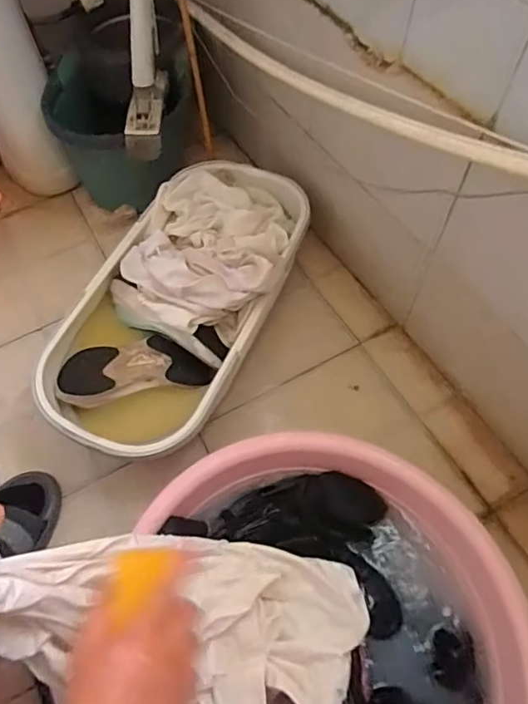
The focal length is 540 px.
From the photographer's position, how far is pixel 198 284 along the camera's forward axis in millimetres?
724

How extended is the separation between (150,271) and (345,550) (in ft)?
1.430

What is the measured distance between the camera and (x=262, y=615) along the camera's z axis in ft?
1.854

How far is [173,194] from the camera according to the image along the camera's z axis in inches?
34.08

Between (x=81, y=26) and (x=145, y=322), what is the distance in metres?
0.684

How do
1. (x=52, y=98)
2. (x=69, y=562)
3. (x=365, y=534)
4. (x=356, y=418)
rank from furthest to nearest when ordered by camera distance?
(x=52, y=98) → (x=356, y=418) → (x=365, y=534) → (x=69, y=562)

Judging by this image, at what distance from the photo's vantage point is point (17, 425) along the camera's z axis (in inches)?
34.07

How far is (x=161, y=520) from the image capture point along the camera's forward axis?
1.958 ft

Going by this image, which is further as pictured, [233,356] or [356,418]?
[356,418]

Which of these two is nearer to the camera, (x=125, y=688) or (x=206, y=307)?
(x=125, y=688)

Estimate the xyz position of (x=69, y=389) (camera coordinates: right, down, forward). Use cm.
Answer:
(-26.9, 4.9, 72.7)

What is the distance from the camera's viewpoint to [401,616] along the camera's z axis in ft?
1.978

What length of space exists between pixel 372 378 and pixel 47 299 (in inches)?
22.65

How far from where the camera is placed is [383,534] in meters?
0.639

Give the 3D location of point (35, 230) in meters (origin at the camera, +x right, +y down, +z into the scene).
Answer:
(-0.456, -0.243, 1.021)

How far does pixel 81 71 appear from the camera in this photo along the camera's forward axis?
94.2cm

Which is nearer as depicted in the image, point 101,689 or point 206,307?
point 101,689

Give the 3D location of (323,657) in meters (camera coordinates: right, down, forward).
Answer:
(0.054, 0.290, 0.551)

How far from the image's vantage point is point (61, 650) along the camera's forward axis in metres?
0.489

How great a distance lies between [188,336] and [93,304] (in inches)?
6.72

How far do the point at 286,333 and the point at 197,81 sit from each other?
52.7 cm

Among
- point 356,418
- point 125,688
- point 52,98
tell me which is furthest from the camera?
point 52,98

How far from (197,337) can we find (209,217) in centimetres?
20.6
